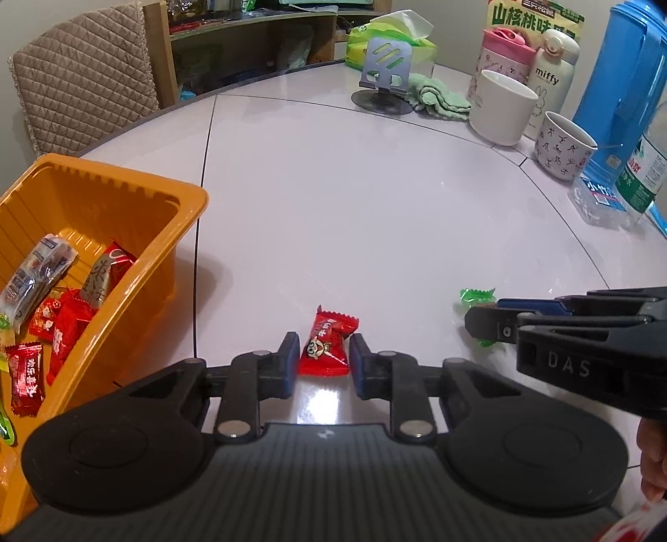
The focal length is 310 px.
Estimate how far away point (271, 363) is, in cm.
10.4
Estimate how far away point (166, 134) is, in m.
0.319
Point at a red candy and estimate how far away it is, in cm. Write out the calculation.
Position in the image: (323, 358)
Endpoints: (322, 376), (335, 312)
Size in pixels = sqrt((335 - 322)**2 + (376 - 312)**2) = 65 px
Real size ~ 3.6 cm
Depth = focal length * real size / size in pixels = 310 * 3.6 / 65 = 17.2 cm
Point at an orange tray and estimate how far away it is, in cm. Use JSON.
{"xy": [94, 204], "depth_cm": 18.3}
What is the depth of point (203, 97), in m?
0.388
